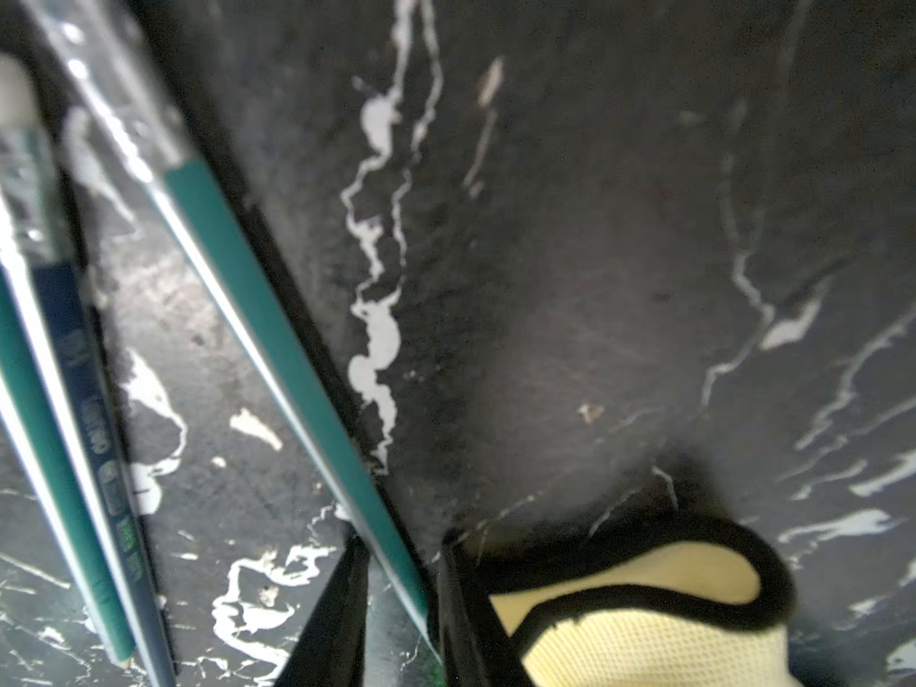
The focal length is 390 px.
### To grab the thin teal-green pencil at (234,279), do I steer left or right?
left

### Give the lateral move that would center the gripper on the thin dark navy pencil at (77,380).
left by 5.0 centimeters

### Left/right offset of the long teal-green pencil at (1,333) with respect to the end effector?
left by 5.6 centimeters

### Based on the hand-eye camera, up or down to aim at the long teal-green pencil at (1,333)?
up

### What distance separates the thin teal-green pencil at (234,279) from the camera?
around 5.0 centimeters

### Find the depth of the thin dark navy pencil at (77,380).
around 5.8 centimeters

